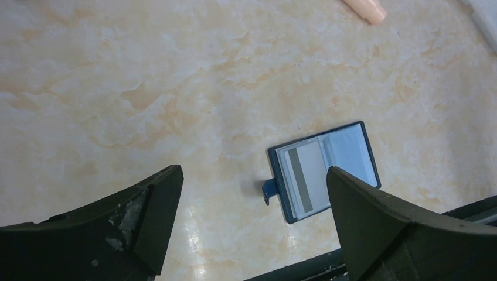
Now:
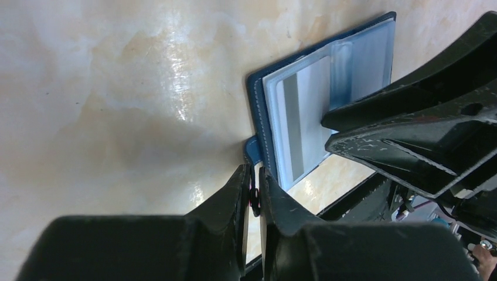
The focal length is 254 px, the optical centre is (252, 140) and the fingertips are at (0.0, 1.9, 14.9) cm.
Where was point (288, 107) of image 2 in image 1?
[294, 166]
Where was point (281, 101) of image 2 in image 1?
[288, 162]
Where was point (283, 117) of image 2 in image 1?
[291, 171]
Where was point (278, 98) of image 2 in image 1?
[286, 160]
